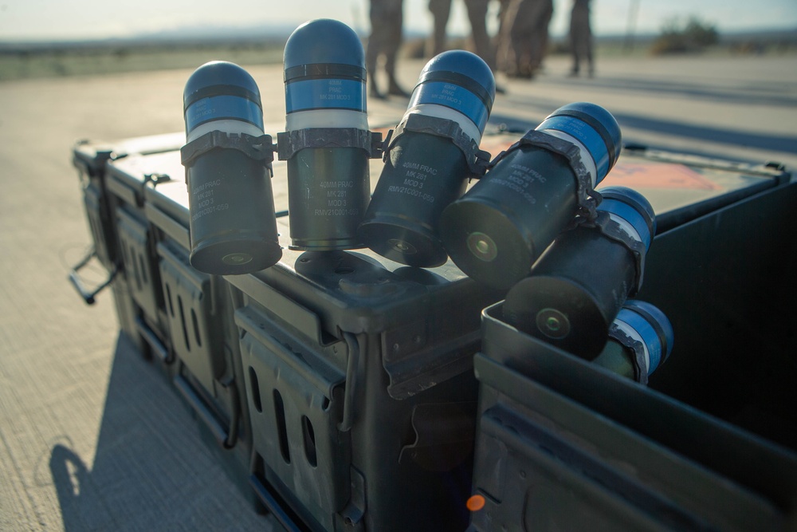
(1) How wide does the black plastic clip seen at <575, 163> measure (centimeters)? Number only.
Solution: 4.7
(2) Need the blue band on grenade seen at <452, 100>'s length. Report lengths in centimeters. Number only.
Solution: 4.0
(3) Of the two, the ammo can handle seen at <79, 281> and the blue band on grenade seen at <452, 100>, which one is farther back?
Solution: ammo can handle
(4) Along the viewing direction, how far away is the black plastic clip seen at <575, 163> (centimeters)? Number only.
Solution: 31.8
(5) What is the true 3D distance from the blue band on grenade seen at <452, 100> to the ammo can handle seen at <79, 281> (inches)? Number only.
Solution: 19.0
